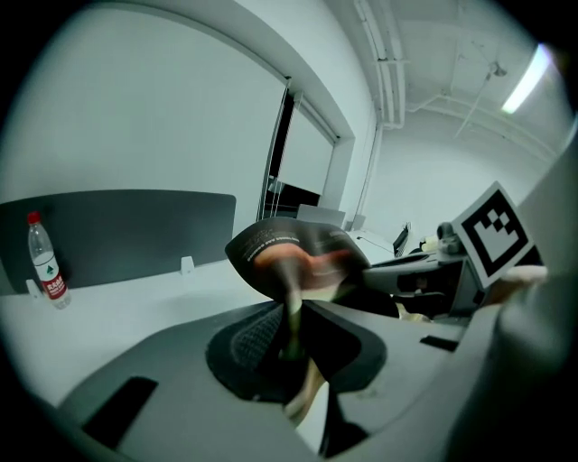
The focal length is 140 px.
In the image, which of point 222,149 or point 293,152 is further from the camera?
point 293,152

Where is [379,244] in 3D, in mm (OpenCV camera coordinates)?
(975, 168, 1292)

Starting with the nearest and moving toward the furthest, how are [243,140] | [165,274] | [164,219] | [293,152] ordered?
[164,219], [165,274], [243,140], [293,152]

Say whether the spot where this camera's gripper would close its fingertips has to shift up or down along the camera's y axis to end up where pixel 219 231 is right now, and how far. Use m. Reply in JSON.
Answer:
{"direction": "up", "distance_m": 0.047}

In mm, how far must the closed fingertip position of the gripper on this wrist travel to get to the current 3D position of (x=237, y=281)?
350

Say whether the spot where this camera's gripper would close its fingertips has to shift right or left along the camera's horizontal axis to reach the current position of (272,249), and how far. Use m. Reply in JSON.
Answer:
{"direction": "left", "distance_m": 0.024}

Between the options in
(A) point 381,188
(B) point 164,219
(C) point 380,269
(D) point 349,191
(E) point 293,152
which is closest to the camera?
(C) point 380,269

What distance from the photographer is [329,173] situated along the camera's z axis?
127.2 cm

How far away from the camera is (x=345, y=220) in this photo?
1.572m

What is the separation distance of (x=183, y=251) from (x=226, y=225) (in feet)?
0.507

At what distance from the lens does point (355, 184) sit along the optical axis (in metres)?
1.435

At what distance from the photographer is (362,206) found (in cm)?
195.1

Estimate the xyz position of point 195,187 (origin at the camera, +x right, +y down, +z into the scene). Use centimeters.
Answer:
(-36.6, -16.6, 45.7)

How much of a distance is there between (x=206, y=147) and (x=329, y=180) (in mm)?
1127

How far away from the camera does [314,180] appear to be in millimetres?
1164

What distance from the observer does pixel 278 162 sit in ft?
2.628

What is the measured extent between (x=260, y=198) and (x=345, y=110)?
97.5cm

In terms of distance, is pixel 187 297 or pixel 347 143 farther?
pixel 347 143

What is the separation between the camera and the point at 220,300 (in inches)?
12.07

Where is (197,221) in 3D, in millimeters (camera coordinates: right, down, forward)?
(-262, -23, 344)

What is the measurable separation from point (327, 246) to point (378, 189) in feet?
7.754

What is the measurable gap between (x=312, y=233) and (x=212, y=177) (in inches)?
20.37

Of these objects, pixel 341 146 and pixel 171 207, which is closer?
pixel 171 207

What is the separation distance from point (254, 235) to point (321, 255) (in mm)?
85

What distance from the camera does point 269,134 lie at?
62.1cm

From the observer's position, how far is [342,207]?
4.323ft

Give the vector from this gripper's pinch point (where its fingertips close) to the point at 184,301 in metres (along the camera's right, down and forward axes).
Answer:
(-0.266, 0.127, 0.153)
